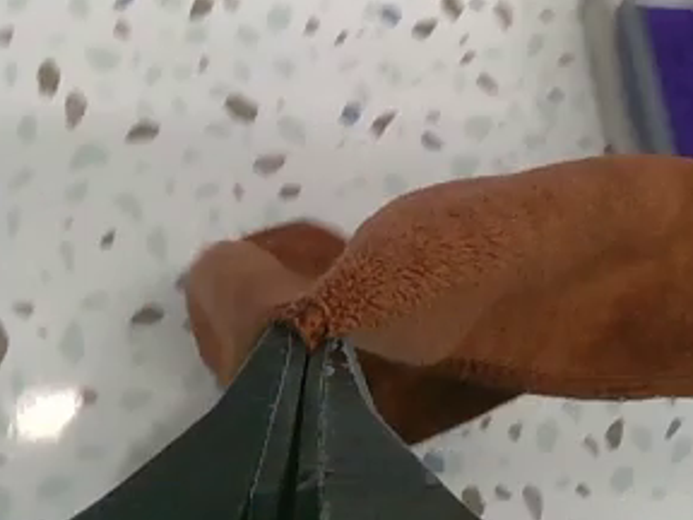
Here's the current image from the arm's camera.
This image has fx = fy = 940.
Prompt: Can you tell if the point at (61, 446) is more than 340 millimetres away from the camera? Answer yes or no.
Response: Yes.

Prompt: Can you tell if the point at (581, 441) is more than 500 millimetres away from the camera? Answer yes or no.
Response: Yes.

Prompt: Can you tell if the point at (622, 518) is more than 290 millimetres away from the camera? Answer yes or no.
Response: Yes.

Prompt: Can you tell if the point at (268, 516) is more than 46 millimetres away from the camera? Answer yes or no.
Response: Yes.

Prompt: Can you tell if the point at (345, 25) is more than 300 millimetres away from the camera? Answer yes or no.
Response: Yes.

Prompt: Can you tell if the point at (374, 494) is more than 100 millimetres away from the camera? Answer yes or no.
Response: No.

